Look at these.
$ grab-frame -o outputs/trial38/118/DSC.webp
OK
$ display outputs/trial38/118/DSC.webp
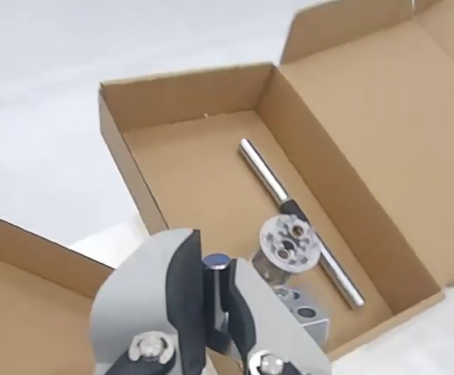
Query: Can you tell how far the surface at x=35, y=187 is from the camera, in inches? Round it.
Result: ~36 inches
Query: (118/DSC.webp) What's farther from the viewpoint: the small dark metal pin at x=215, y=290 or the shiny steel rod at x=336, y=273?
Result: the shiny steel rod
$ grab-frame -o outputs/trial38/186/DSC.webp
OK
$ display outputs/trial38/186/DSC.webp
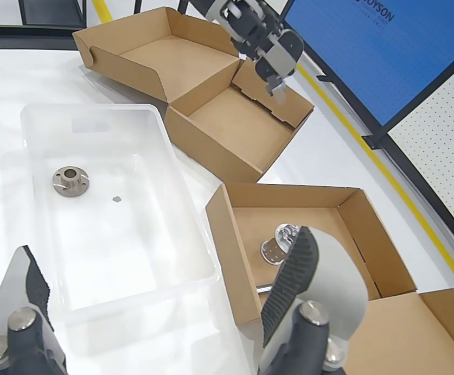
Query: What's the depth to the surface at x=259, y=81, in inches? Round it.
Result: ~28 inches
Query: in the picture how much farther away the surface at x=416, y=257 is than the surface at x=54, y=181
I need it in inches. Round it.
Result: ~40 inches
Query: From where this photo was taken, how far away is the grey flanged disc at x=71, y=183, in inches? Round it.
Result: ~14 inches
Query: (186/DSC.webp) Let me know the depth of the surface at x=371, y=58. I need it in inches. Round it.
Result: ~71 inches
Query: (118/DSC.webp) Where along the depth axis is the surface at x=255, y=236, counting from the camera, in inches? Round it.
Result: ~16 inches
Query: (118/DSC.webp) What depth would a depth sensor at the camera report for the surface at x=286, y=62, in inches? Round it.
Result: ~20 inches
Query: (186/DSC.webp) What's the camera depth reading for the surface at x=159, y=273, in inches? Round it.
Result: ~14 inches
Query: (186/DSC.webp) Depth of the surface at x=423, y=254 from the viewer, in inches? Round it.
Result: ~55 inches
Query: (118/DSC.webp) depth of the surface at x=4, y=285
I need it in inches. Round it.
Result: ~12 inches
